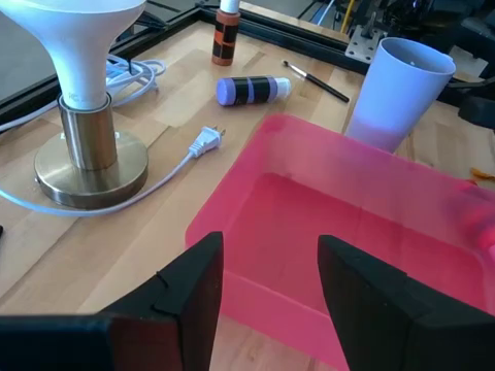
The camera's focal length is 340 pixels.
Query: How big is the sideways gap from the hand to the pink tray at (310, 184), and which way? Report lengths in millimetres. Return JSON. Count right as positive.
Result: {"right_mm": 62}
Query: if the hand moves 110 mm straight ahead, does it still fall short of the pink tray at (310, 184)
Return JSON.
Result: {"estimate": true}
